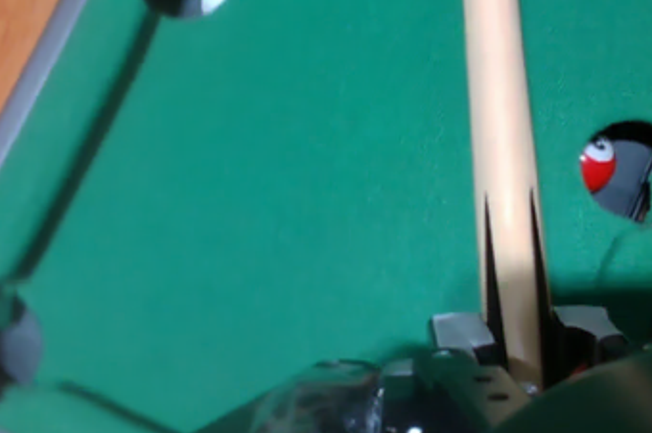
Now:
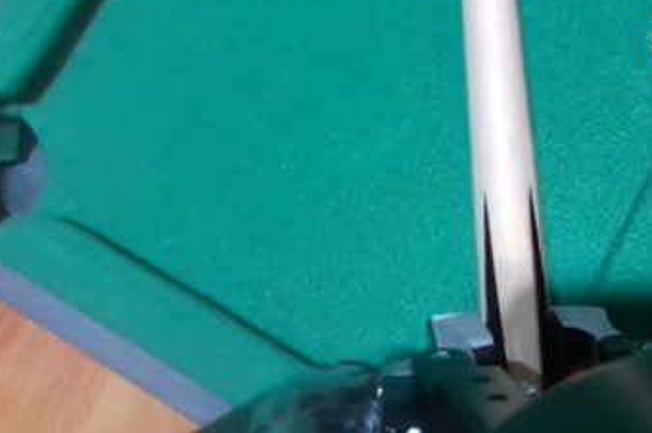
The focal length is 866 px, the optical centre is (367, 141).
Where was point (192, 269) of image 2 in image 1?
[187, 423]
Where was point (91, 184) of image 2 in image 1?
[85, 353]
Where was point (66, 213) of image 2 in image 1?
[64, 383]
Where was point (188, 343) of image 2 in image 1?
out of view
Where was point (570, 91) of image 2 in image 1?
hidden
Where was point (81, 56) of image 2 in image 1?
[66, 234]
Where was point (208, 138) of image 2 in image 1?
[190, 299]
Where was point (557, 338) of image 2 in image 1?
on the gripper
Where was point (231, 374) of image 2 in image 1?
out of view
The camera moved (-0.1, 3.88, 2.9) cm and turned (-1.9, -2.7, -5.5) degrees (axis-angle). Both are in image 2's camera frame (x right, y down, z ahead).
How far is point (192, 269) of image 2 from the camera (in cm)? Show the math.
Match in image 1: (187, 423)
Lens distortion: small
Corrected for the turn = (187, 423) rotated by (1.9, 2.7, 5.5) degrees = (206, 373)
Parallax in y = 373 - 269 = 104 px
Pixels from centre = 373 - 141 = 232 px
Depth = (focal length * move down - pixels from centre * move ahead) / parallax = (866 * 3.88 - 232 * 2.9) / 104 = (3360.08 - 672.8) / 104 = 2687.28 / 104 = 25.8 cm
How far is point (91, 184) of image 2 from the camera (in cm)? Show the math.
Match in image 1: (85, 353)
Lens distortion: small
Corrected for the turn = (85, 353) rotated by (1.9, 2.7, 5.5) degrees = (114, 295)
Parallax in y = 295 - 184 = 111 px
Pixels from centre = 295 - 141 = 154 px
Depth = (focal length * move down - pixels from centre * move ahead) / parallax = (866 * 3.88 - 154 * 2.9) / 111 = (3360.08 - 446.6) / 111 = 2913.48 / 111 = 26.2 cm
